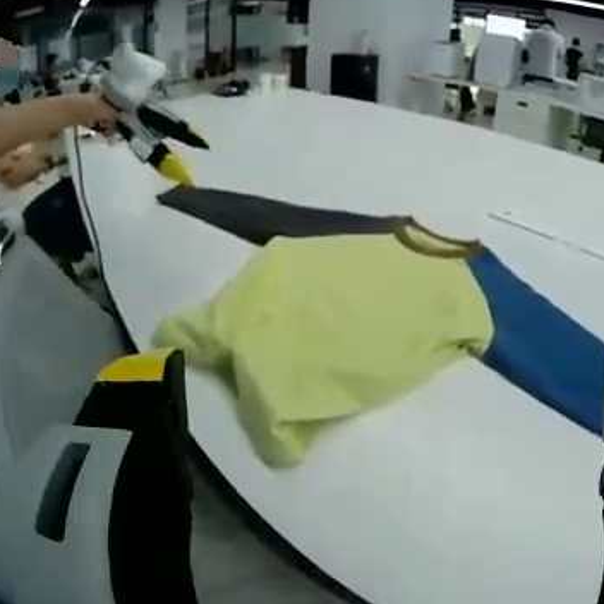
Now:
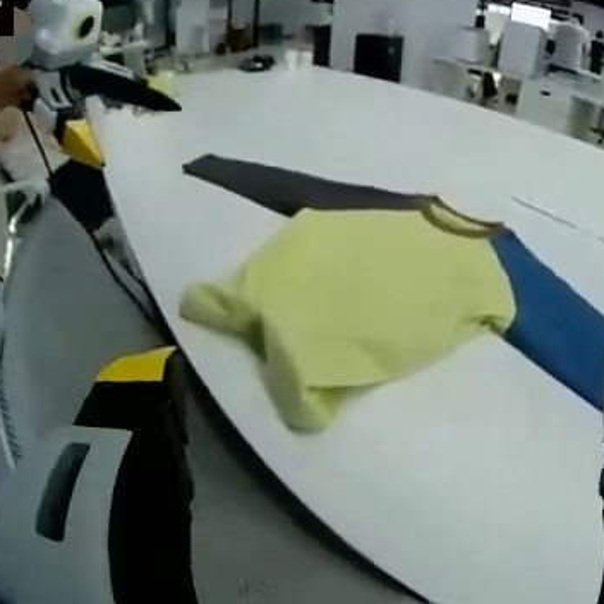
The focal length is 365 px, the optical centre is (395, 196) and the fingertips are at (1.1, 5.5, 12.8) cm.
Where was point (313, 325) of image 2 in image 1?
[284, 357]
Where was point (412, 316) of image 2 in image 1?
[386, 343]
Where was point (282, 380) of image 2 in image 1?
[254, 414]
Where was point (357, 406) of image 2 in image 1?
[331, 438]
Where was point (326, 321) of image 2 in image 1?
[299, 353]
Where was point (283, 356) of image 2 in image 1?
[255, 390]
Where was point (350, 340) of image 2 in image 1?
[323, 371]
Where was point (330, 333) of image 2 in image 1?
[302, 365]
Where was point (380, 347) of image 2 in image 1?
[353, 377]
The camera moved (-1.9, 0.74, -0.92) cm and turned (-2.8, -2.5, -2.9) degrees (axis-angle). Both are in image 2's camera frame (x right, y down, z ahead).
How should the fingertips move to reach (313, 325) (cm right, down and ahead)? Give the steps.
Same point in image 1: (284, 357)
Lens distortion: too large to triangulate
Depth ≈ 32.3 cm
Right of the camera ≈ -7.8 cm
Down from the camera ≈ 12.2 cm
Offset = (right, down, depth) - fingertips = (-7.8, 12.2, 32.3) - (1.1, 5.5, 12.8) = (-8.9, 6.7, 19.5) cm
If I closed now, would that point be between the fingertips? no
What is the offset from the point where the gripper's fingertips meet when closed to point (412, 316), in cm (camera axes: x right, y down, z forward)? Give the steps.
Same point in image 1: (386, 343)
Lens distortion: too large to triangulate
Depth ≈ 36.5 cm
Right of the camera ≈ 1.8 cm
Down from the camera ≈ 12.6 cm
Offset = (right, down, depth) - fingertips = (1.8, 12.6, 36.5) - (1.1, 5.5, 12.8) = (0.7, 7.1, 23.7) cm
If I closed now, would that point be between the fingertips? no
